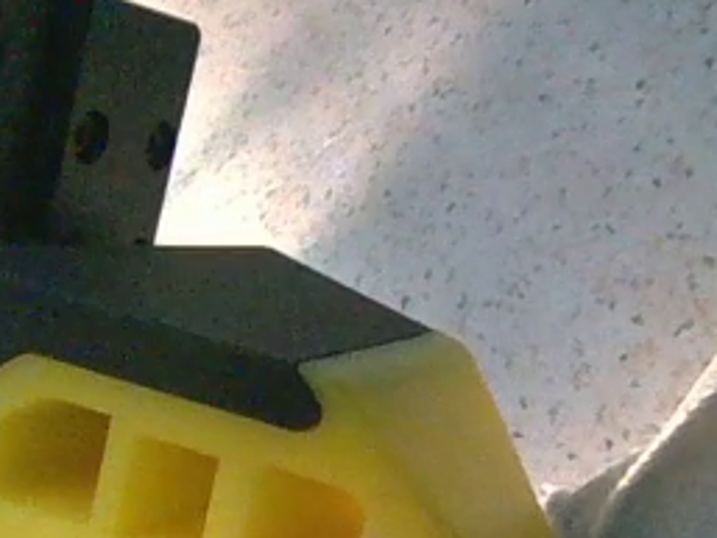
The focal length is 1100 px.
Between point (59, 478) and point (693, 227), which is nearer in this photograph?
point (59, 478)

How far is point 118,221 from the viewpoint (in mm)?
152

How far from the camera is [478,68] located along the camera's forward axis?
30.4 cm

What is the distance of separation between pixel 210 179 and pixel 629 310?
0.827ft

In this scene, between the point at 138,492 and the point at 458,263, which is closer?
the point at 138,492

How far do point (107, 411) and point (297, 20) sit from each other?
33.5 centimetres

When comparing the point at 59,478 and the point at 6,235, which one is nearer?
the point at 59,478

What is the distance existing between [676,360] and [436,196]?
10.7cm

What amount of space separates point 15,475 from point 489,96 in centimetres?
21.5

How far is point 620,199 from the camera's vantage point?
0.24 m

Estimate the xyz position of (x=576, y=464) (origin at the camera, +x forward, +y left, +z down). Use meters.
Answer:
(0.229, -0.047, 0.042)

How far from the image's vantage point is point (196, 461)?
0.10 m

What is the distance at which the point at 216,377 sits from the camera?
0.306 feet

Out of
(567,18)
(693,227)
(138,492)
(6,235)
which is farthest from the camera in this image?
(567,18)

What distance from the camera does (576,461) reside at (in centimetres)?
23.0

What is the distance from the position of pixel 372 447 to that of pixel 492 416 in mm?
26

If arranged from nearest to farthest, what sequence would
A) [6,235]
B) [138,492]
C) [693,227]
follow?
[138,492]
[6,235]
[693,227]

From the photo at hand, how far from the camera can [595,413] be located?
0.23m

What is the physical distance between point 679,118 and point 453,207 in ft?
0.26

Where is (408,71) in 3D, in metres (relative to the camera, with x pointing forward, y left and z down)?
(0.335, -0.016, -0.058)

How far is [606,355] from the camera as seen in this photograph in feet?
0.76

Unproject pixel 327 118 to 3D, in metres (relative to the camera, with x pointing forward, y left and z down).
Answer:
(0.372, 0.009, -0.048)

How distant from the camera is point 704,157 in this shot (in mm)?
222
